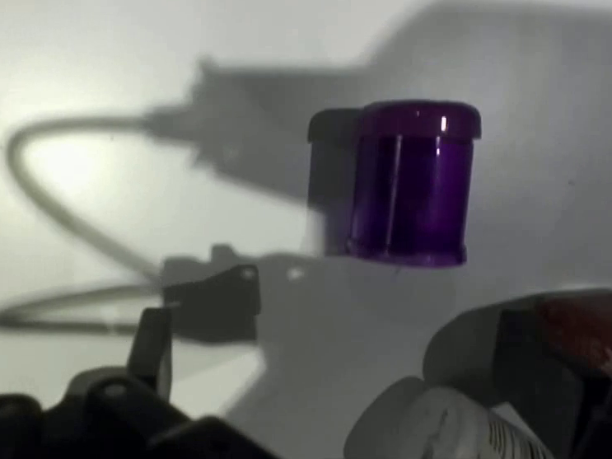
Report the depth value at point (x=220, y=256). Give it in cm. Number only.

25.8

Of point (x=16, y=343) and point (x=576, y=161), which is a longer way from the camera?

point (x=576, y=161)

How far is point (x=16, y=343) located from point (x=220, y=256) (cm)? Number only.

9.6

